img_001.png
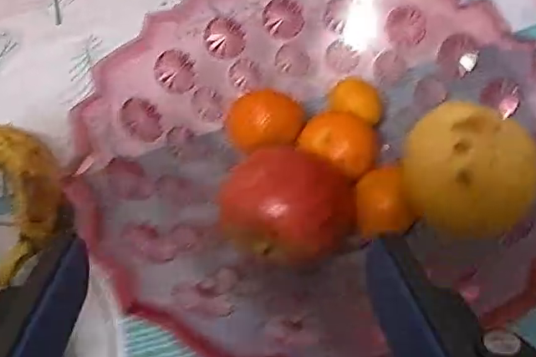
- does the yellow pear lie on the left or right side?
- right
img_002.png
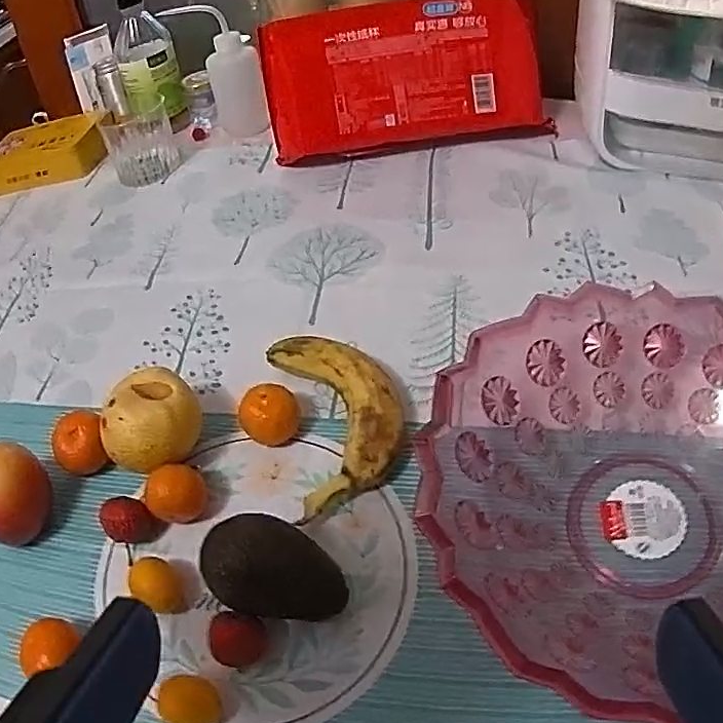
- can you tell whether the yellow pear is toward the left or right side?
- left
